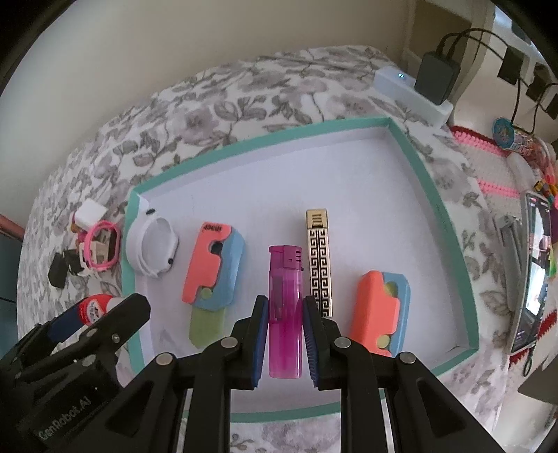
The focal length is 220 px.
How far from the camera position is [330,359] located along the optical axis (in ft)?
0.232

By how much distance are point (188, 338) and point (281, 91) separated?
1.044 feet

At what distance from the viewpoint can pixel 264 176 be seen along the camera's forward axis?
19.8cm

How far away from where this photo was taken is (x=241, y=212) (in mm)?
191

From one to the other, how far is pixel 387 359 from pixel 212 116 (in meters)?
0.309

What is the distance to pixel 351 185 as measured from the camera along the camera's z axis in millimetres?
183

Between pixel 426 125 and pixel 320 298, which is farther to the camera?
pixel 426 125

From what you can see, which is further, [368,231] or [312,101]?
[312,101]

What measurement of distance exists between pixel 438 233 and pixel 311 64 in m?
0.324

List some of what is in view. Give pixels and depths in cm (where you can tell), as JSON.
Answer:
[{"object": "white watch band", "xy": [150, 247]}, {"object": "tray floor", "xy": [366, 195], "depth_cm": 17.8}, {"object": "phone", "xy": [532, 268]}, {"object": "gold patterned lighter", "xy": [319, 261], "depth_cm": 14.7}, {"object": "magenta lighter", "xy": [284, 296], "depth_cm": 11.8}]

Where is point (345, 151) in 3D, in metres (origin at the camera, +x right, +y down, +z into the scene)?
(0.063, -0.094, 0.194)

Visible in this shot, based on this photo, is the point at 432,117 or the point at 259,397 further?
the point at 432,117

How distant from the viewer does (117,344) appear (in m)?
0.075

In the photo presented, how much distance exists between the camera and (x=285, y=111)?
0.744 feet

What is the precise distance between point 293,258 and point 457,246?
131 millimetres

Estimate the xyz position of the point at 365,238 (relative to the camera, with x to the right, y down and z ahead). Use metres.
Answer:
(0.068, -0.006, 0.167)

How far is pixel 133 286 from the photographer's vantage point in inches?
6.71

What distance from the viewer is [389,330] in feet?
0.411
